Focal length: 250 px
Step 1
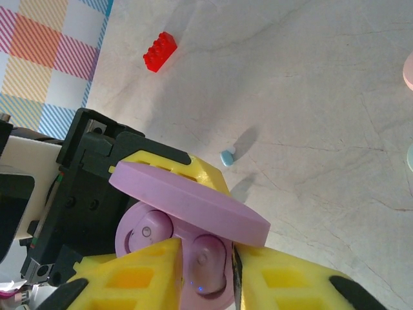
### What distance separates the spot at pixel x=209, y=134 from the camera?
36.6 centimetres

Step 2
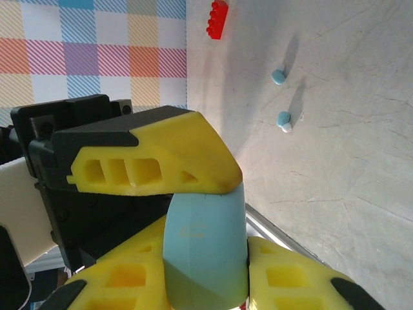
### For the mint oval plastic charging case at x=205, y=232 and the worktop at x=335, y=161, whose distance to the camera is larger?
the worktop

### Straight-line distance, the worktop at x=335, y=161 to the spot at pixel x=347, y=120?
4.5 centimetres

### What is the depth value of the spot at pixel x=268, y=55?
36.6 centimetres

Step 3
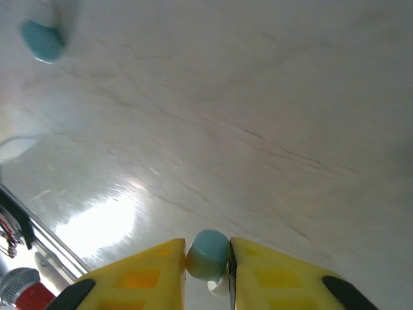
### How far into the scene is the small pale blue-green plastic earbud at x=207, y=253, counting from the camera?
8.8 centimetres

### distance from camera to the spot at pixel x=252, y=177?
9.8 centimetres

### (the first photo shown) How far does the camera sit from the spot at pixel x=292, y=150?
28.4 centimetres

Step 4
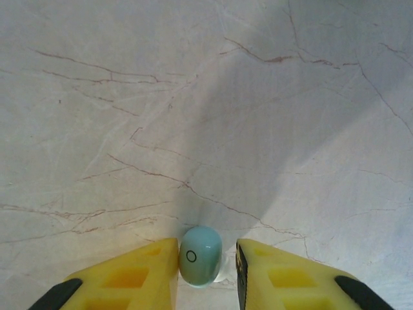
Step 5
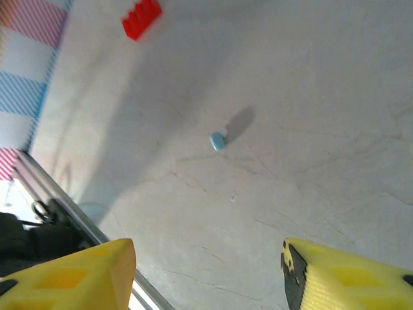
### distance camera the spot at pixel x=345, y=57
23.2 centimetres

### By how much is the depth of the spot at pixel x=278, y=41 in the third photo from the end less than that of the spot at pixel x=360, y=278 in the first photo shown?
15.6 centimetres

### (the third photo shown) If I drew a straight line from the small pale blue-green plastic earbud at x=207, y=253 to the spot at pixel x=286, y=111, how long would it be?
5.5 centimetres

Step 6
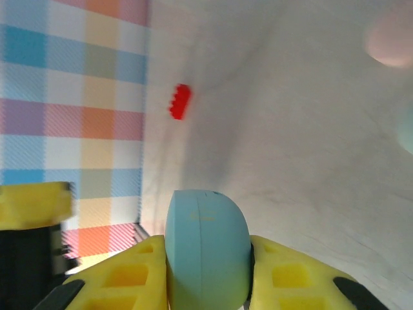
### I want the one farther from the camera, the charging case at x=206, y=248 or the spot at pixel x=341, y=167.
the spot at pixel x=341, y=167

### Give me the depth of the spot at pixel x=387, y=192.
19.8 centimetres

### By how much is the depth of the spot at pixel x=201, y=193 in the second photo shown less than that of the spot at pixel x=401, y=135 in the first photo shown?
13.6 centimetres

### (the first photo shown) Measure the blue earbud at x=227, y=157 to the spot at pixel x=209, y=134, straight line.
5.6 centimetres

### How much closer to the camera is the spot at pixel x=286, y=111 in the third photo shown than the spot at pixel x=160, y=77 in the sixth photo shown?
55.2 centimetres

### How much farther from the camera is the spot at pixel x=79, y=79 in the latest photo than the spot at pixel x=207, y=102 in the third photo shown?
59.8 centimetres

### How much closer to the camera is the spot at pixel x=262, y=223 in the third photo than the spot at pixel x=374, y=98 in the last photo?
10.3 centimetres

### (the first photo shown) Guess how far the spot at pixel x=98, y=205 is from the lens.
14.5 centimetres

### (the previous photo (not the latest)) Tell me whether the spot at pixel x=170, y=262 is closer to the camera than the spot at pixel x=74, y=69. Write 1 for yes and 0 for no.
1

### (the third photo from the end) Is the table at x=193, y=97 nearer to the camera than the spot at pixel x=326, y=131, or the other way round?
the table at x=193, y=97

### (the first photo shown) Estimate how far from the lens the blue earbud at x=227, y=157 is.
32.7 centimetres

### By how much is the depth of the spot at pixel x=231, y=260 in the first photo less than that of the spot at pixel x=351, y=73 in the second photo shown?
14.2 centimetres

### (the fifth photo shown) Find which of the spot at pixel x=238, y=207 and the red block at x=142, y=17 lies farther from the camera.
the red block at x=142, y=17

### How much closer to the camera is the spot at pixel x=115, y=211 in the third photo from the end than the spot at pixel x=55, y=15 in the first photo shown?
50.2 centimetres

